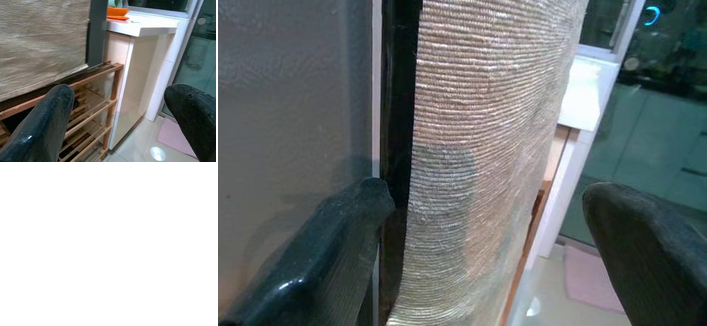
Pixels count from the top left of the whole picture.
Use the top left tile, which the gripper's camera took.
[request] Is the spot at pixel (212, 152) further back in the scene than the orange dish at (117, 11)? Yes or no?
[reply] No.
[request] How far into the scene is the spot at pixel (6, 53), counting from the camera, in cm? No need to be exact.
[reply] ~26 cm.
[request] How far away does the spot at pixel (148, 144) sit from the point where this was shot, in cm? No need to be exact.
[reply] ~100 cm.
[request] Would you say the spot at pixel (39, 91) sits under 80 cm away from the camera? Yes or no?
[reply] Yes.
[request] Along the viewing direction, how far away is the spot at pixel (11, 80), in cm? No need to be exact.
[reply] ~29 cm.
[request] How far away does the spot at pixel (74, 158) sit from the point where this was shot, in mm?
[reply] ~606 mm.
